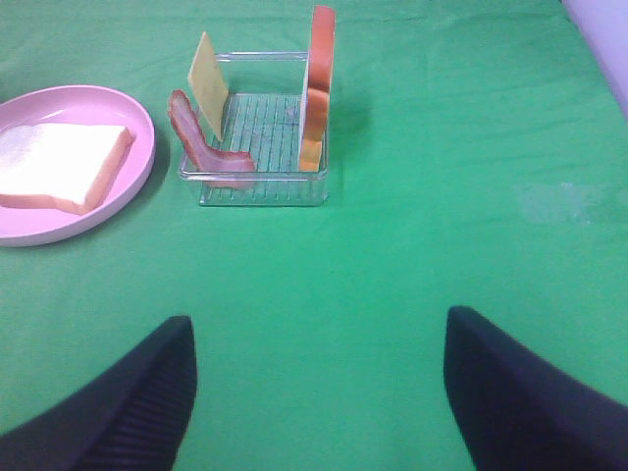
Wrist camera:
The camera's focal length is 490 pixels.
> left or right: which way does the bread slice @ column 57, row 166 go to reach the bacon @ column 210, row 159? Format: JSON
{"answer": "right"}
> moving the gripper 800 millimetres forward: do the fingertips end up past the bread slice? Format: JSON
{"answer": true}
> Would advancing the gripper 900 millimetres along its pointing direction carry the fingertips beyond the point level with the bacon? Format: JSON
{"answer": true}
